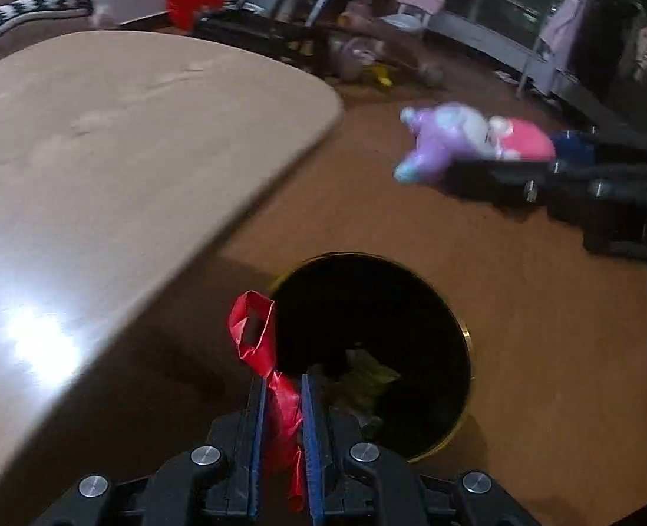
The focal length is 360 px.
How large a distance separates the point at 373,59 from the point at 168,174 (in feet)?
4.86

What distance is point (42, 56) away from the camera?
30.4cm

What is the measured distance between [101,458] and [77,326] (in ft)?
1.52

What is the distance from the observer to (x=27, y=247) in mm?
131

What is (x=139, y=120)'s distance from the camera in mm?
213

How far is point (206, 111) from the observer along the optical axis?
0.23 meters

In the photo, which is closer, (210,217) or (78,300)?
(78,300)

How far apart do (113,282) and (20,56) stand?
48.8cm

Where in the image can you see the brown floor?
(544,325)

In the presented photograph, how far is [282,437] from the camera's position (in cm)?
10.1

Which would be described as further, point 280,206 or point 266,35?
point 266,35

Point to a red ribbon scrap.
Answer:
[272,379]

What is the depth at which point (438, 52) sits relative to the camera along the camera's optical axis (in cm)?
231.3

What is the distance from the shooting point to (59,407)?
9.4 centimetres

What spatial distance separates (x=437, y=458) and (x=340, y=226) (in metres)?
0.54

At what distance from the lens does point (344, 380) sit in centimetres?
55.3

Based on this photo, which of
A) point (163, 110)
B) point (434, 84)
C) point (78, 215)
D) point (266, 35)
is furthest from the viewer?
point (434, 84)

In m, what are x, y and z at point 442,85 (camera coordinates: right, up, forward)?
(0.664, 0.960, 1.723)

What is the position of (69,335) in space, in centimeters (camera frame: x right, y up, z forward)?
(-9.7, -2.6, 11.2)
